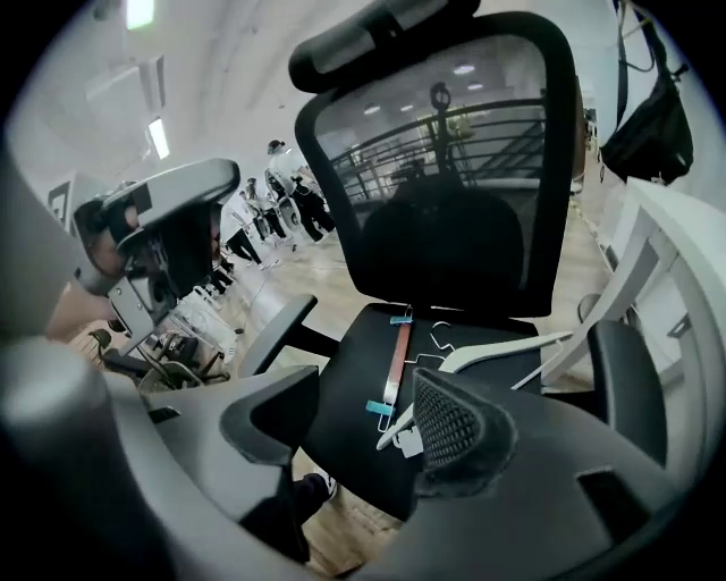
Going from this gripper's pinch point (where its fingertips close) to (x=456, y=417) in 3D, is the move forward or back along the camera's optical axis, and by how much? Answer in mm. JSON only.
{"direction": "back", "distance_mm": 53}

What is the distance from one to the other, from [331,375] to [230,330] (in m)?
1.843

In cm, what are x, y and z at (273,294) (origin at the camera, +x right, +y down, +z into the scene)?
(-110.8, 13.2, 199.9)

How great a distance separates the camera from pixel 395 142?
25.1 cm

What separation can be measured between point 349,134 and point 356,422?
1.978ft

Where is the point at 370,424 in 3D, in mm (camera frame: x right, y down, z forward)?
(15, 299, 306)

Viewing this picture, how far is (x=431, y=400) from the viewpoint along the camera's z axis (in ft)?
0.234

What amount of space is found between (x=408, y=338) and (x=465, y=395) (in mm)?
379

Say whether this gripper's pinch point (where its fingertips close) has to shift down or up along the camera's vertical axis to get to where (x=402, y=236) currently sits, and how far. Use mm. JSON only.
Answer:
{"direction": "up", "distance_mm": 149}

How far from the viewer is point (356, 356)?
42.9cm

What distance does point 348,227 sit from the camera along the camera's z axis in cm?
39.5

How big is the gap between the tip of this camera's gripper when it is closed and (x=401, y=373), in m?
0.308

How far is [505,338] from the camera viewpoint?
300 millimetres

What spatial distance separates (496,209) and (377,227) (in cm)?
22.7

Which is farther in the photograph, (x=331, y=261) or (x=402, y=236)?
(x=331, y=261)

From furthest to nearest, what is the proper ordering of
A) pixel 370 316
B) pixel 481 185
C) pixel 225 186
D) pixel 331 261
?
pixel 331 261
pixel 370 316
pixel 481 185
pixel 225 186

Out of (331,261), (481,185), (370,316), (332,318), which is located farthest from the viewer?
(331,261)

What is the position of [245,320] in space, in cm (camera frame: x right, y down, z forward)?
(-143.8, 45.0, 185.0)

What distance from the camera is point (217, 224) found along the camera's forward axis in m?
0.119

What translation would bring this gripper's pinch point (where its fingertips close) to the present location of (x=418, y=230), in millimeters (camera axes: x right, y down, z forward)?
(112, -155, 209)

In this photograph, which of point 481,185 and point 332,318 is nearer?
point 481,185

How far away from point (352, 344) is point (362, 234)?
29.1 cm

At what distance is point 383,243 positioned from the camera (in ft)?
1.213

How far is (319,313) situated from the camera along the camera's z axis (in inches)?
54.94

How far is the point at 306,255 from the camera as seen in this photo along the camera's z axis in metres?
2.414
